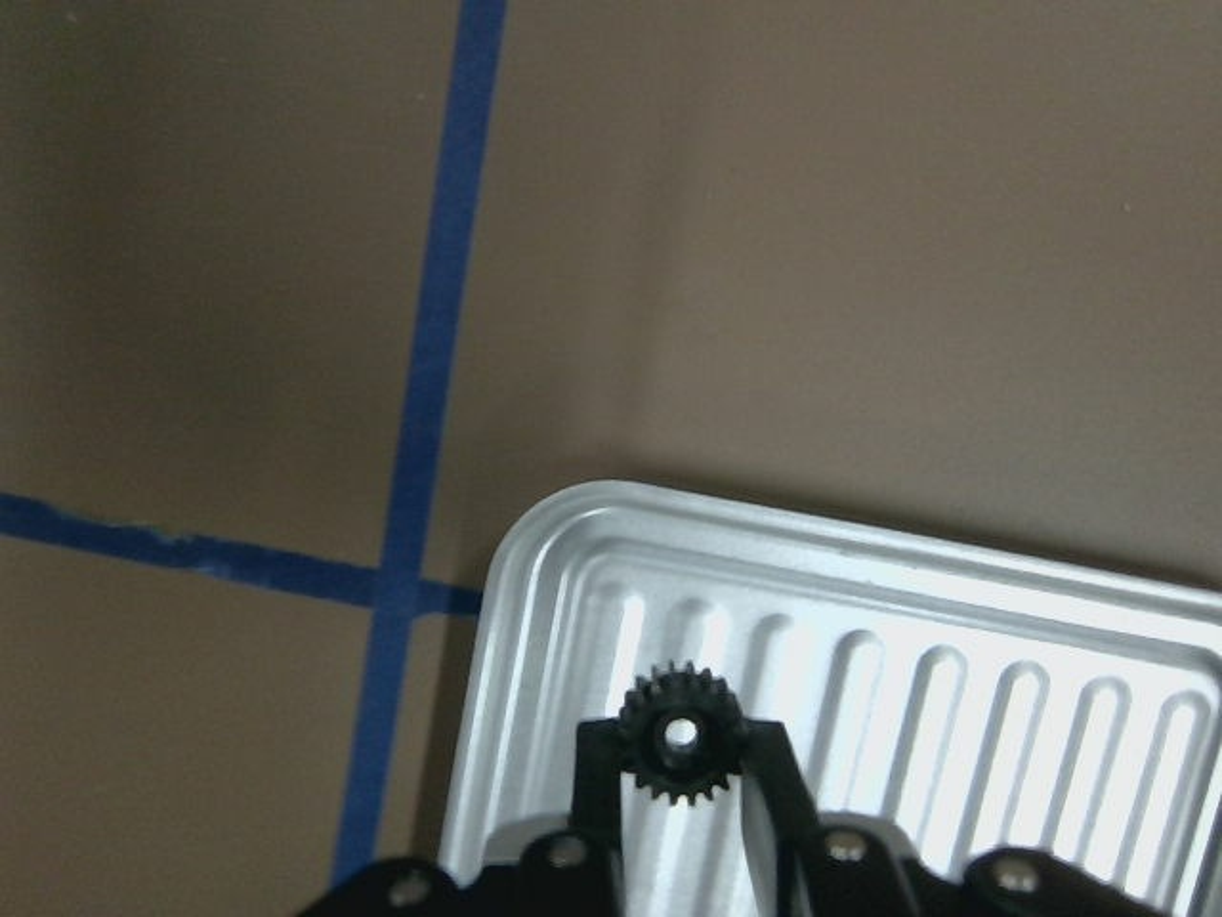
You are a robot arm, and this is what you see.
Quick one: is the small dark gear near [680, 717] under 3.9 cm wide? Answer yes or no.
Yes
If you measured straight from the small dark gear near [680, 717] to the ribbed metal tray near [982, 698] with a ruler, what would you get?
9.7 cm
Where along the depth axis is the small dark gear near [680, 717], counting from the camera?
14.7 cm
